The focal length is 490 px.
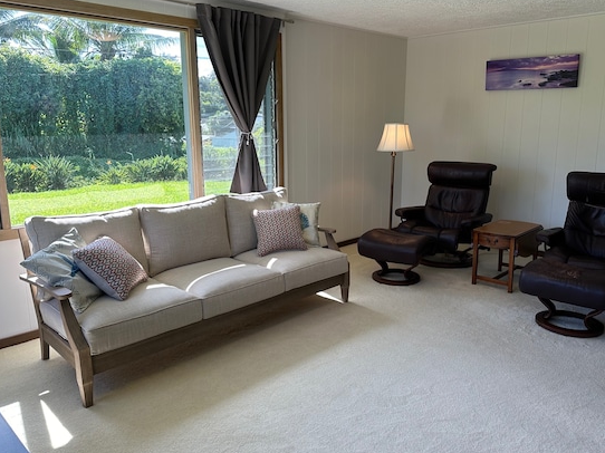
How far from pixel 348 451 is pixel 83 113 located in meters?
3.02

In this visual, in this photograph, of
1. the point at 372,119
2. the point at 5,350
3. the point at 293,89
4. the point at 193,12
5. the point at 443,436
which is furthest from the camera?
the point at 372,119

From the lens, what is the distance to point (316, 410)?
261 centimetres

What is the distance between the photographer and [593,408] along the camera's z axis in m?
2.57

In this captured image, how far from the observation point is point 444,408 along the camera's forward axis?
2.60m

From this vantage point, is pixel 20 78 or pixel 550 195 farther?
pixel 550 195

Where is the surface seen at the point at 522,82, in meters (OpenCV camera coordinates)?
(2.40, -1.57, 5.26)

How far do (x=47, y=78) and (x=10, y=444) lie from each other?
263cm

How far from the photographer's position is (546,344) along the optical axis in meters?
3.30

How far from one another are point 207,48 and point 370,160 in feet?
8.28

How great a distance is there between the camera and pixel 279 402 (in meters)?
2.69

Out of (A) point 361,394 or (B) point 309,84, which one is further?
(B) point 309,84

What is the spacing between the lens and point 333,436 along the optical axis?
7.86 ft

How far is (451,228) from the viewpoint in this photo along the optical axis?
5.03 metres

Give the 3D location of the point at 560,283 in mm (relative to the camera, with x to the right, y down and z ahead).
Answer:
(1787, 397, 3361)

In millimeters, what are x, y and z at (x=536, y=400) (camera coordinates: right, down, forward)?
(1272, 943, 2659)

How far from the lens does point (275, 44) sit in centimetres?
462

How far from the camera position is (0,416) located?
198 cm

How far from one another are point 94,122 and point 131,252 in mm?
1134

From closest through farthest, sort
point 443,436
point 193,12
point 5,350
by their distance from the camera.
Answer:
1. point 443,436
2. point 5,350
3. point 193,12

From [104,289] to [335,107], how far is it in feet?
11.2

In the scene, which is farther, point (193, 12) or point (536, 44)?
point (536, 44)

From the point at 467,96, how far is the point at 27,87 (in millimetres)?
4508
